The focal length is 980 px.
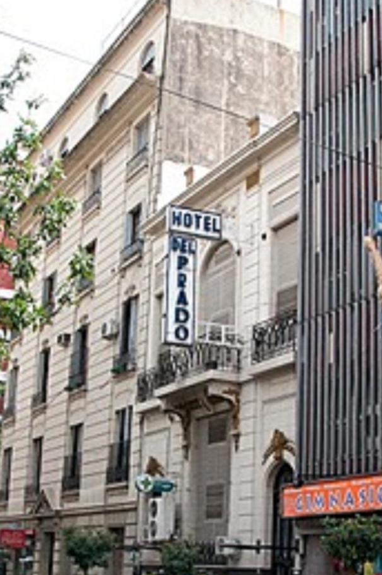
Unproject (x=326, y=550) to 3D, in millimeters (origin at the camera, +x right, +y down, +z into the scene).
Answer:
(2463, 4771, 17447)

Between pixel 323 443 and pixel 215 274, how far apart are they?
7686mm

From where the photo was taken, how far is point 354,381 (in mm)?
19821

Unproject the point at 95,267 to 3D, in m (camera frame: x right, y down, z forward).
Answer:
(-3.42, -0.69, 35.32)

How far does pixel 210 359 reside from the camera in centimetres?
2440

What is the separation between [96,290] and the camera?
34760 millimetres

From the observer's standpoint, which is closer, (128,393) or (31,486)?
(128,393)

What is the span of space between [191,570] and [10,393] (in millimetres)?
23557

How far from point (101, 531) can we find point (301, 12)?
51.0 ft

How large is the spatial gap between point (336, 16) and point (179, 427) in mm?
11486

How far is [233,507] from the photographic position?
23.8 meters

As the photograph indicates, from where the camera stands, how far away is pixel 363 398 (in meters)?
19.5

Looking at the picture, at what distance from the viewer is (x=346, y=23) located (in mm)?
23099

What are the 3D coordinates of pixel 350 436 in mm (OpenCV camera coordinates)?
(3236, 3011, 19645)

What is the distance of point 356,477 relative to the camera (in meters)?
18.7

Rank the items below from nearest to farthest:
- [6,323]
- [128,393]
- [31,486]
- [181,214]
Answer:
[6,323], [181,214], [128,393], [31,486]

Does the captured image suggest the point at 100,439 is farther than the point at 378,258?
Yes

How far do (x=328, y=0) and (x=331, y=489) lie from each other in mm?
11910

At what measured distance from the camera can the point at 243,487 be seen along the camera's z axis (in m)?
23.5

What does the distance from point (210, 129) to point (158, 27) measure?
3863mm

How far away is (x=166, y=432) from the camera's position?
27863 millimetres

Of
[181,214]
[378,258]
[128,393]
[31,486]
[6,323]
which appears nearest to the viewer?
[6,323]

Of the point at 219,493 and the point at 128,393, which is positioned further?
the point at 128,393
